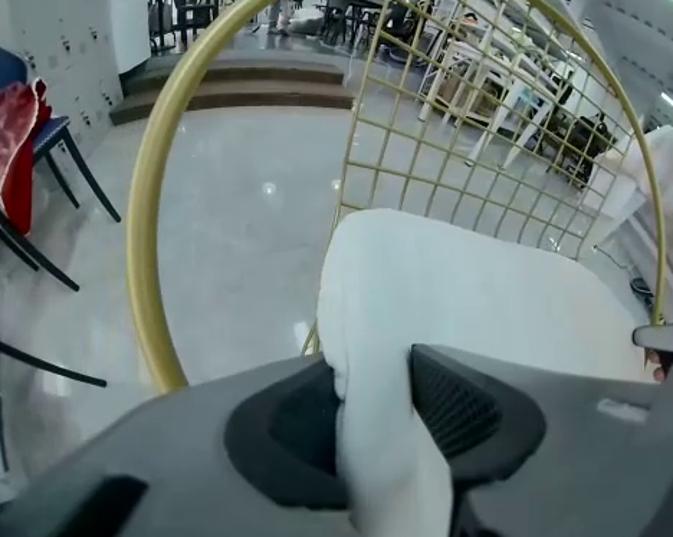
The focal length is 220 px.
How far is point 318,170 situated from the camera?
3.115 feet

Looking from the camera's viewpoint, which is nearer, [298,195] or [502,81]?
[298,195]

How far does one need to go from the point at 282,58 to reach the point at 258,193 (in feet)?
5.392

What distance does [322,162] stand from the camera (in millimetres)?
987

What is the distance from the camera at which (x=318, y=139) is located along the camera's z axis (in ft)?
3.590

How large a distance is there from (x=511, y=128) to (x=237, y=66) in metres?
3.240

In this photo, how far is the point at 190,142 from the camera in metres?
0.940

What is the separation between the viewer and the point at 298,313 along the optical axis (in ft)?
2.022

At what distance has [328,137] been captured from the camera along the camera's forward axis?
1.125m

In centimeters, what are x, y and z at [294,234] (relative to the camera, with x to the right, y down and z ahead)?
(-14.7, -11.4, 74.7)

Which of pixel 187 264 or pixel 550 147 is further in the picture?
pixel 550 147

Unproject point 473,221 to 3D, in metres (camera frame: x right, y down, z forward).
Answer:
(0.700, -0.233, 0.959)

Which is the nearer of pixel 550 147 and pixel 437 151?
pixel 437 151

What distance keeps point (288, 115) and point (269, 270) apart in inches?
43.91

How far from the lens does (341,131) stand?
1.188 m

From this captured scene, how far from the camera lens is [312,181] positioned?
903 millimetres

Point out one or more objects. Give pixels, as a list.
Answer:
- gold wire chair [144, 313]

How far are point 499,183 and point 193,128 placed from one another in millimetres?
2064
